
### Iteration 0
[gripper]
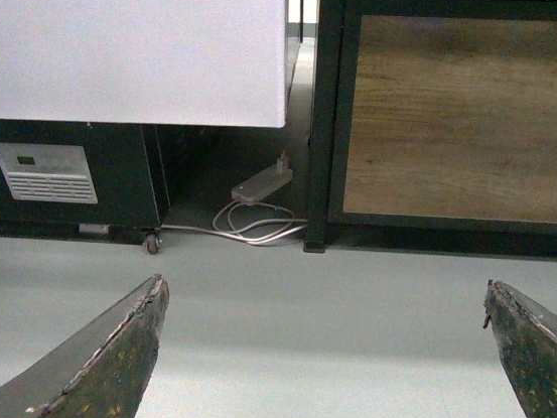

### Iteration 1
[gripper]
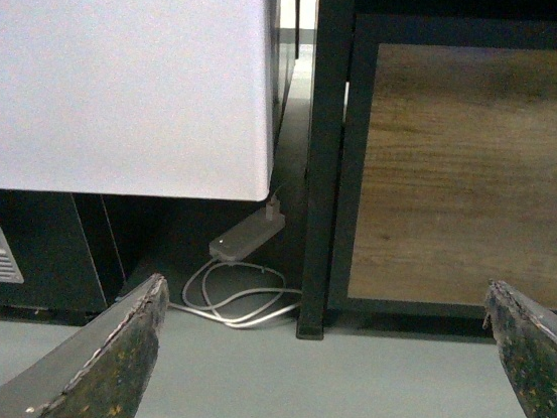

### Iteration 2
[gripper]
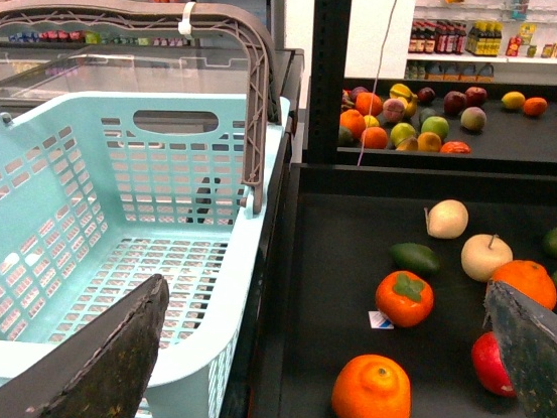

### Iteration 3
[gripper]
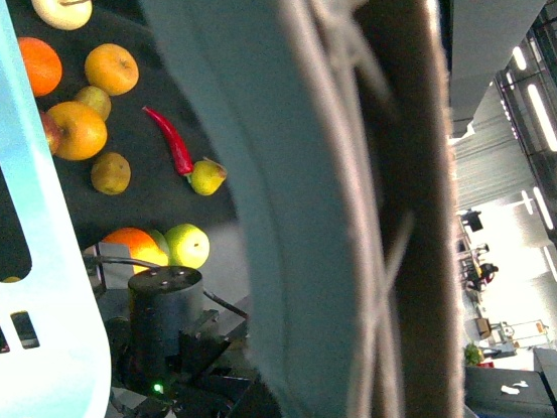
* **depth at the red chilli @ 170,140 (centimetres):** 75.4
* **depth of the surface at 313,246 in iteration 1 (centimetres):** 64.7
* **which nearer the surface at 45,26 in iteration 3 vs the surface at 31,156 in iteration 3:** surface at 31,156 in iteration 3
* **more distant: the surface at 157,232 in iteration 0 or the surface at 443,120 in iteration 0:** surface at 157,232 in iteration 0
